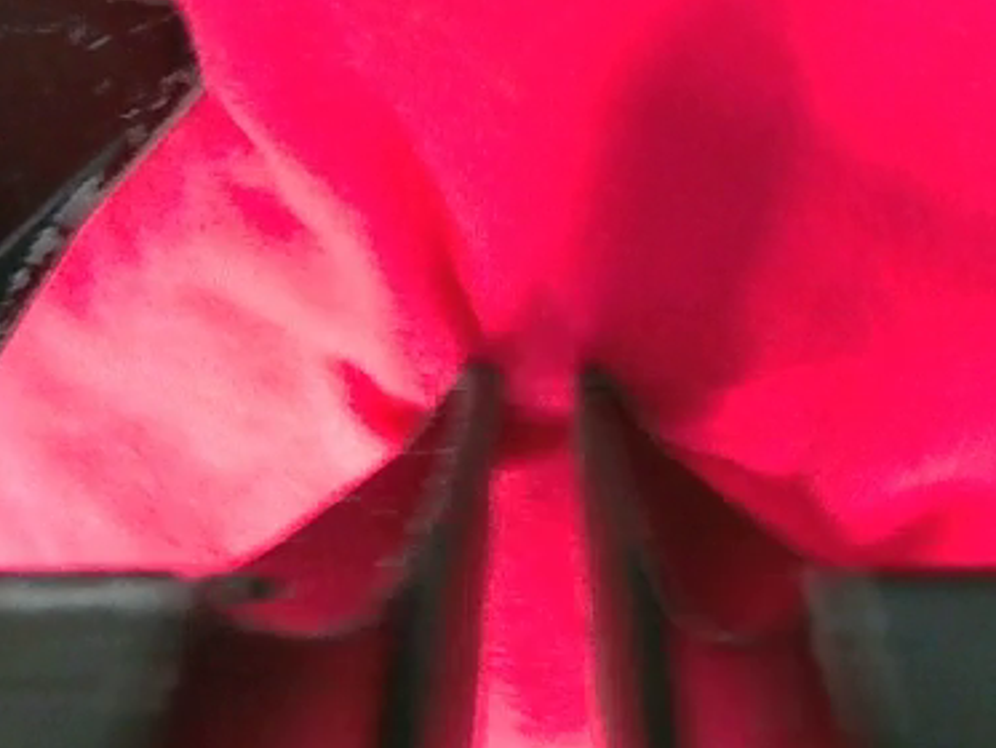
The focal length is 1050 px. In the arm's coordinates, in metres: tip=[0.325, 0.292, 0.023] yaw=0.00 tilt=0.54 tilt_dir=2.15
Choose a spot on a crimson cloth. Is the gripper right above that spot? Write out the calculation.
Crimson cloth: pixel (813, 20)
Spot straight below the gripper: (529, 393)
Gap right in the image ≈ 0.034 m
Gap up in the image ≈ 0.056 m
Image right, in the arm's axes = (cos(yaw), sin(yaw)) = (cos(0.00), sin(0.00)) = (1.000, 0.000)
Image up, in the arm's axes = (-sin(yaw), cos(yaw)) = (0.000, 1.000)
Move = gap right × image right + gap up × image up = 0.034 × (1.000, 0.000) + 0.056 × (0.000, 1.000) = (0.034, 0.056) m
Goal = tip + move = (0.325, 0.292) + (0.034, 0.056) = (0.359, 0.348) m
Distance to move = √(0.034² + 0.056²) = 0.066 m
Lined up (within 0.02 m)? 0.066 ≥ 0.02, so no
